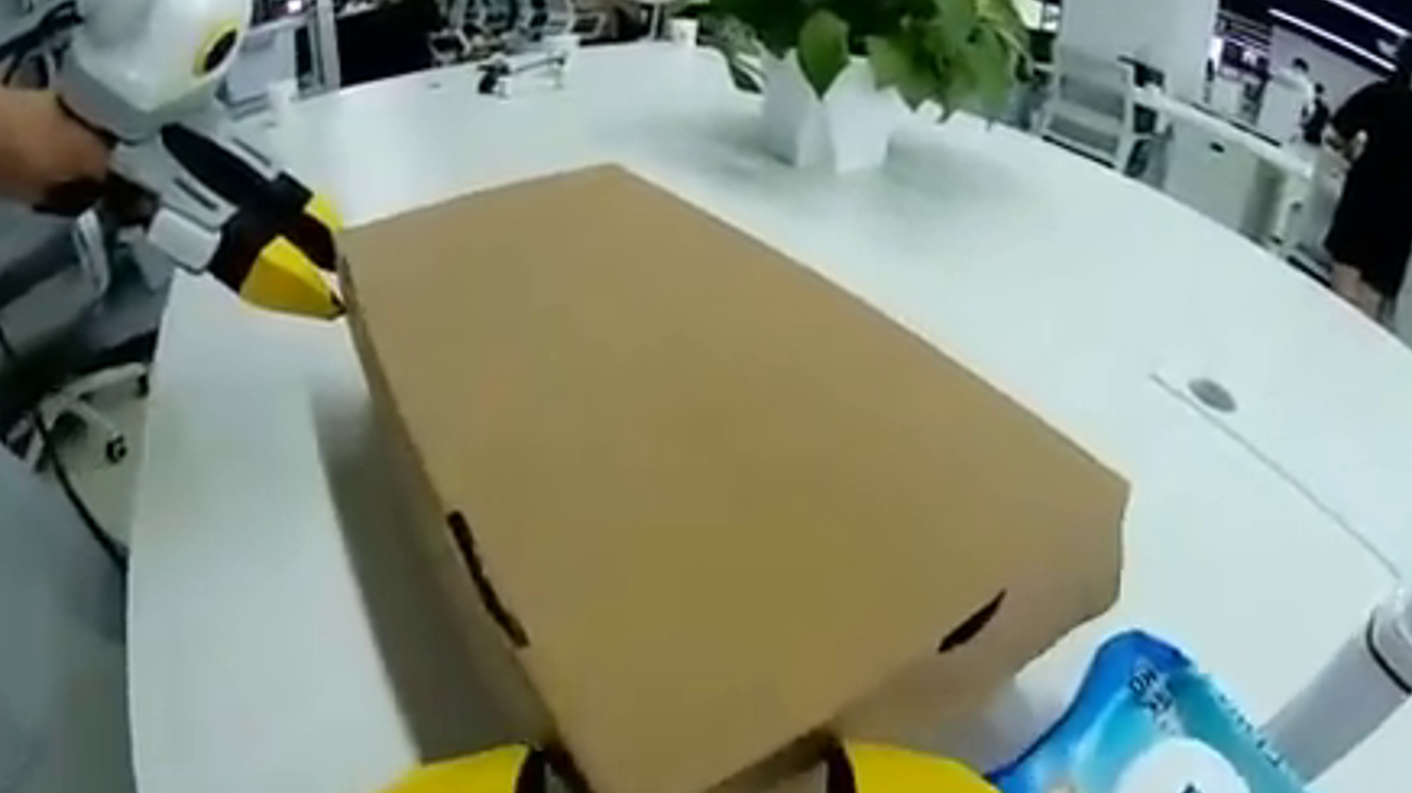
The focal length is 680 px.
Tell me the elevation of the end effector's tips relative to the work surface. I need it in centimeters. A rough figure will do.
approximately 7 cm

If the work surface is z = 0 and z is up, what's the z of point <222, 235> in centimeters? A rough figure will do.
approximately 12 cm

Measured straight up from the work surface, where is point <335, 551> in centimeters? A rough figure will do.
approximately 0 cm

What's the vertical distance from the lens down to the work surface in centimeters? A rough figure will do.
approximately 20 cm

